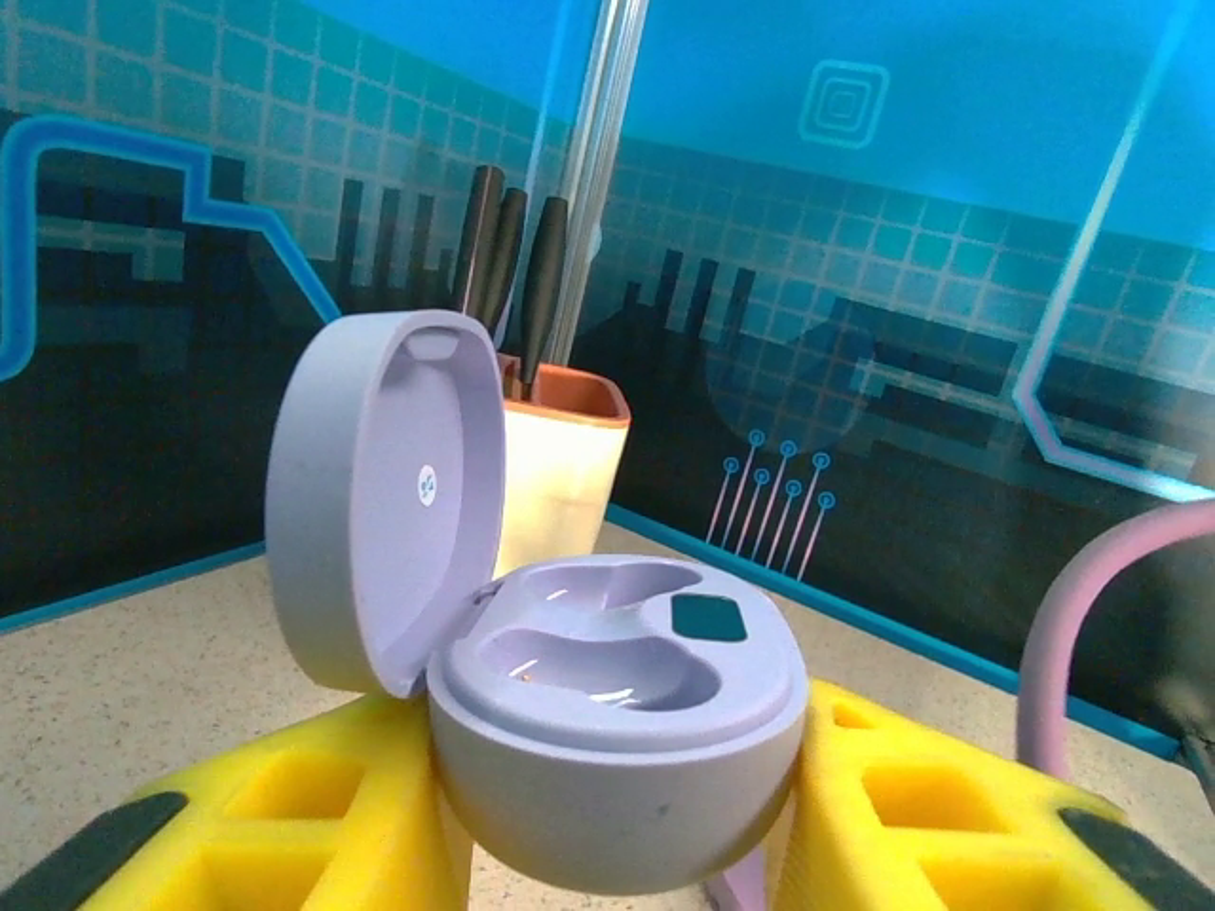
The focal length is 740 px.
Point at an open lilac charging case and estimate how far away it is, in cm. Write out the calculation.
Position in the image: (608, 720)
Edges: (284, 400), (753, 844)
Size in the image = √((753 − 284)² + (844 − 400)²) = 646 px
True size ≈ 5.8 cm
Distance = focal length × true size ÷ size in the image = 740 × 5.8 ÷ 646 = 6.6 cm
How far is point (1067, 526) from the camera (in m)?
0.69
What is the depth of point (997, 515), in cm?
71.2
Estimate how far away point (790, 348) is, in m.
0.78
